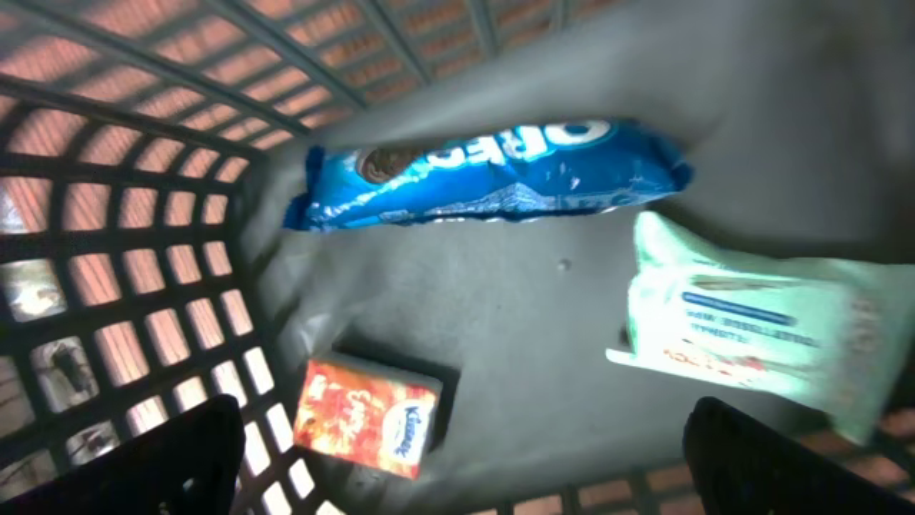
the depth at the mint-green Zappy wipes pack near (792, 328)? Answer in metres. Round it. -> I'd estimate 0.21 m.
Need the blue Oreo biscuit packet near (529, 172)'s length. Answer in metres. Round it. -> About 0.20 m, I think.
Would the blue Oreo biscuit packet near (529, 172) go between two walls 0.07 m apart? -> Yes
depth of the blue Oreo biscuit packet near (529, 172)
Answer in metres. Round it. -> About 0.22 m from the camera.
